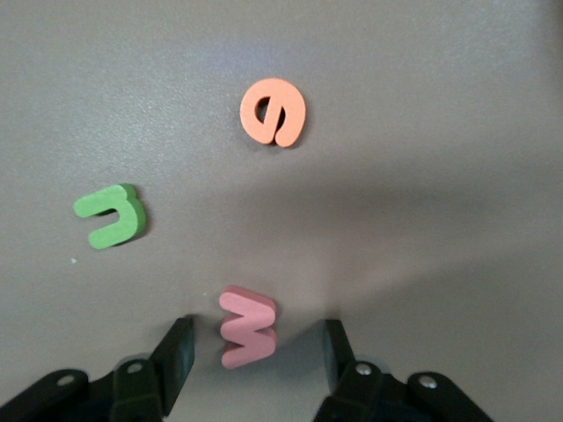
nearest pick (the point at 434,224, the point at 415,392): the point at 415,392
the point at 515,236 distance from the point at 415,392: 0.09 metres
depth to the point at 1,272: 0.15 metres
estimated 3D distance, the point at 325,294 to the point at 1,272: 0.15 metres
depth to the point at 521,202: 0.14 metres
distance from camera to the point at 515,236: 0.14 metres
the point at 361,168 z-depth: 0.14 metres
